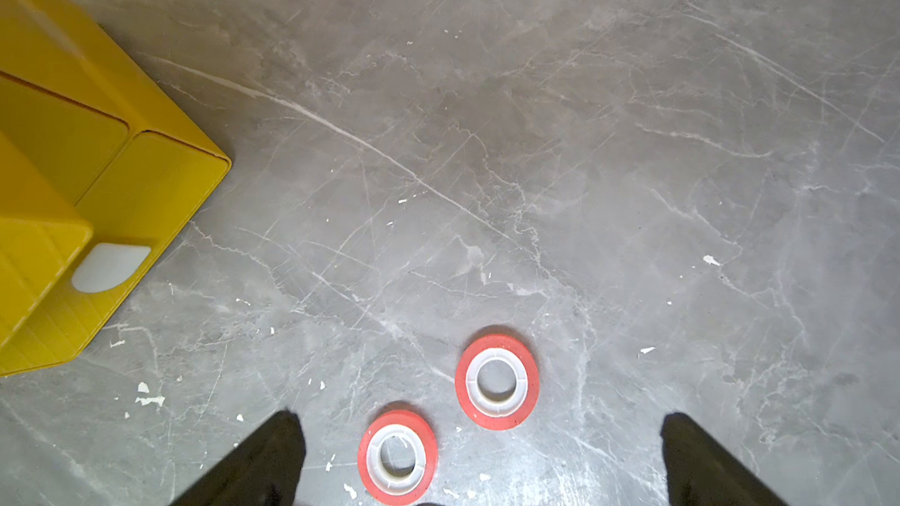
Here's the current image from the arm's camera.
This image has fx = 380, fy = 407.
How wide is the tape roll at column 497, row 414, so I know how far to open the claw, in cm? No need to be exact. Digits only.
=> 5
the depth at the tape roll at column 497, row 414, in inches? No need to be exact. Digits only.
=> 10
